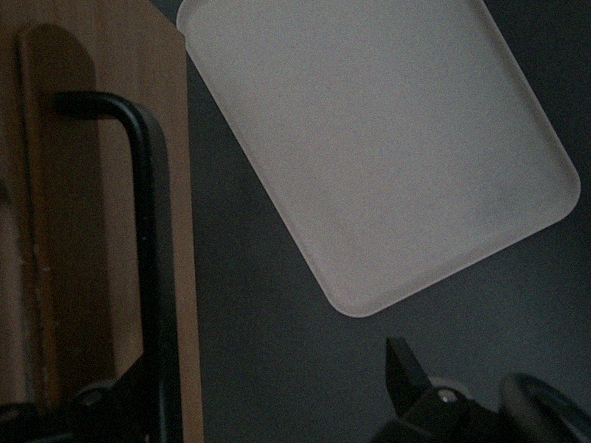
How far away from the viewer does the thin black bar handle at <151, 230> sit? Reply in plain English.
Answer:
Relative to the camera, the thin black bar handle at <151, 230> sits at a depth of 11.4 cm.
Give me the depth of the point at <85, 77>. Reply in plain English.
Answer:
Along the camera's viewing axis, the point at <85, 77> is 13.5 cm out.
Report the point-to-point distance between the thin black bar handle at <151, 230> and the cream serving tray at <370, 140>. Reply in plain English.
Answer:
The thin black bar handle at <151, 230> and the cream serving tray at <370, 140> sit about 28.6 cm from each other.
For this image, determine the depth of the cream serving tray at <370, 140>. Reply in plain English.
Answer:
Looking through the camera, the cream serving tray at <370, 140> is about 36.0 cm away.
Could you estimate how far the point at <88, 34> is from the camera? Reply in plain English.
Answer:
Looking through the camera, the point at <88, 34> is about 14.1 cm away.
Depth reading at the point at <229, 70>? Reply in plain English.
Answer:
Along the camera's viewing axis, the point at <229, 70> is 37.0 cm out.
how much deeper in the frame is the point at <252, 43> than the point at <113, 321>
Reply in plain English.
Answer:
Measured from the camera, the point at <252, 43> sits behind the point at <113, 321> by 22.1 cm.
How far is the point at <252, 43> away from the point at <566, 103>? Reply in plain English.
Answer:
The distance separating the point at <252, 43> and the point at <566, 103> is roughly 31.1 cm.
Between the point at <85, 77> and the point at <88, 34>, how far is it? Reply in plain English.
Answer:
The estimated distance from the point at <85, 77> to the point at <88, 34> is 2.0 cm.
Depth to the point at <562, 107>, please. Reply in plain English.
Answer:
The photo places the point at <562, 107> at a depth of 33.4 cm.
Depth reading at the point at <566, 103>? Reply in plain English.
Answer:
Relative to the camera, the point at <566, 103> sits at a depth of 33.3 cm.
